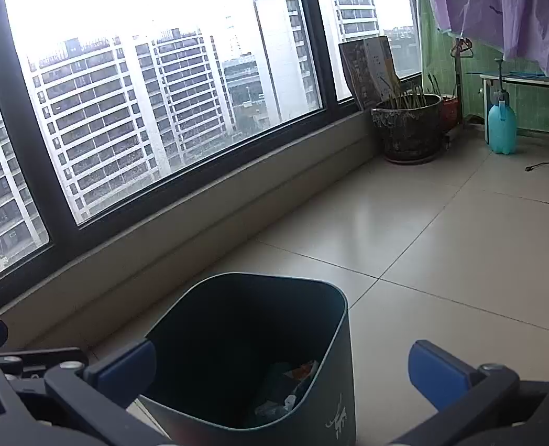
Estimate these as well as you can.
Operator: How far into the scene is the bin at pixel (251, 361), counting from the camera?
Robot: About 54.2 centimeters from the camera.
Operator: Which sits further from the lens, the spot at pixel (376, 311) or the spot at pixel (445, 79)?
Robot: Probably the spot at pixel (445, 79).
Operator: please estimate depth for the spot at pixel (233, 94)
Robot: Somewhere near 129.9 centimeters.
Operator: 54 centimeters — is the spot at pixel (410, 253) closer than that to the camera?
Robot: no
